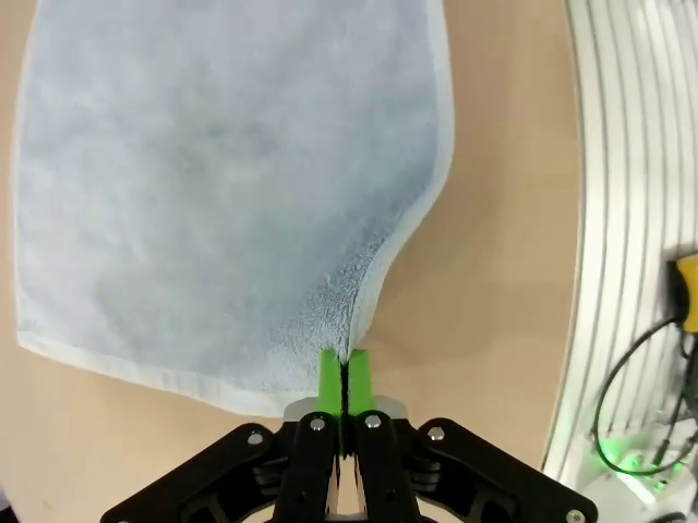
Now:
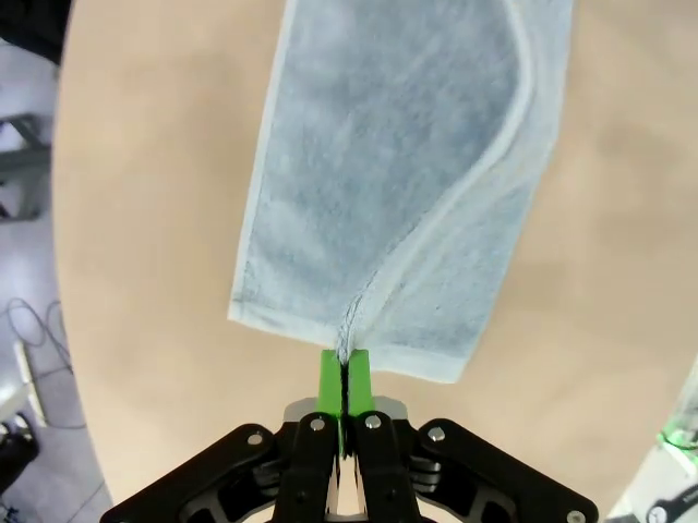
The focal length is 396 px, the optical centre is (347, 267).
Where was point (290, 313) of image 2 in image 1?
[47, 335]
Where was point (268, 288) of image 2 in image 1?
[31, 315]
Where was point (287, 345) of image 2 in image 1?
[52, 365]
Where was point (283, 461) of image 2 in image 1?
on the gripper
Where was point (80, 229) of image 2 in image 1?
out of view
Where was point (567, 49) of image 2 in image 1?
[219, 30]
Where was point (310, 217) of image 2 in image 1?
[41, 252]
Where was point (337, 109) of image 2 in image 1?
[46, 161]
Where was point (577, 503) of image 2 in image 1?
on the gripper
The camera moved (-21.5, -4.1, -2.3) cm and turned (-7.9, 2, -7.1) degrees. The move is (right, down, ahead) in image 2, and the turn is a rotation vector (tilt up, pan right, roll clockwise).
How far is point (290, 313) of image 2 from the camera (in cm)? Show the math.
In image 1: (47, 335)
Lens distortion: too large to triangulate
Depth ≈ 26.8 cm
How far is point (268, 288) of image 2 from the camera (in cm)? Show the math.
In image 1: (31, 315)
Lens distortion: too large to triangulate
Depth ≈ 26.4 cm
